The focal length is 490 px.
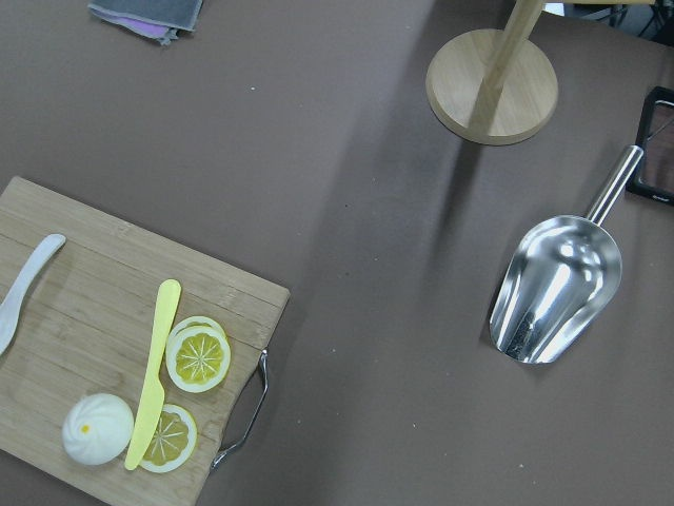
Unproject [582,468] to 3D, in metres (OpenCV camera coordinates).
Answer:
(0.225, 0.200, 0.447)

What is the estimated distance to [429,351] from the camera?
0.48 metres

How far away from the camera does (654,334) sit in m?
0.48

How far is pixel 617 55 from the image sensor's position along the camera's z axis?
1.904 feet

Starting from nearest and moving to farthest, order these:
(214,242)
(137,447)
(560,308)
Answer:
(137,447) < (560,308) < (214,242)

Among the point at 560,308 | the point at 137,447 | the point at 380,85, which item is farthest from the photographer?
the point at 380,85

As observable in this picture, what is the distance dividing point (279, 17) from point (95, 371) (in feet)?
1.50

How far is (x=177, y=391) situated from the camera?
1.491ft

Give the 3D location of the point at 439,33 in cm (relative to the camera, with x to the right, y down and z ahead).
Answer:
(12.4, -26.6, 59.5)

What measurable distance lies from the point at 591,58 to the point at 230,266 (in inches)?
19.15

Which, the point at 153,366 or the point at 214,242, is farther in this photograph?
the point at 214,242

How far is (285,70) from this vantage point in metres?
0.58

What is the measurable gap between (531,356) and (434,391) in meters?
0.10

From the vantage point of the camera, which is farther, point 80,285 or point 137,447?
point 80,285

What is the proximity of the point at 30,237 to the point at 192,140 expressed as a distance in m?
0.20

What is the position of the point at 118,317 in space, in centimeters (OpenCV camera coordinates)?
(-21.6, 6.5, 48.0)

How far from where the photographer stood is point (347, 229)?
0.52 metres

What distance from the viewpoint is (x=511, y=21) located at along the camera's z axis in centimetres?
47.6

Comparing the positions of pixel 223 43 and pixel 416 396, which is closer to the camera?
pixel 416 396

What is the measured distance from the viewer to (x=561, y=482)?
0.44 metres

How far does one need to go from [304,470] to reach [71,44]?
1.857 feet

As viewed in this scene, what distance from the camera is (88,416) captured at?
420 mm

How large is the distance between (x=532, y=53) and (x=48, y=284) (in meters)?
0.59
